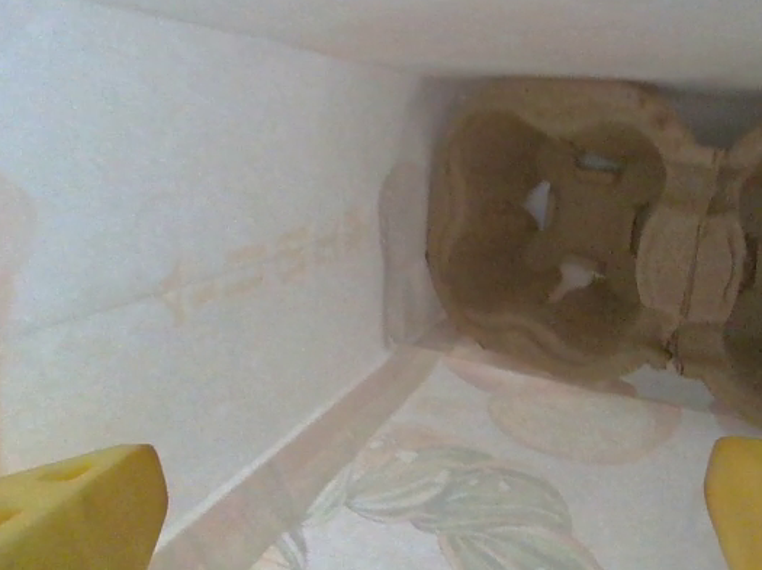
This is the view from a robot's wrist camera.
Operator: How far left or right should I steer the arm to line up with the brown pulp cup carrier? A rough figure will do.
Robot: 9 centimeters to the right.
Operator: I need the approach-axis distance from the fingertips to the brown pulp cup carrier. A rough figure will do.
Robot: 9 centimeters.
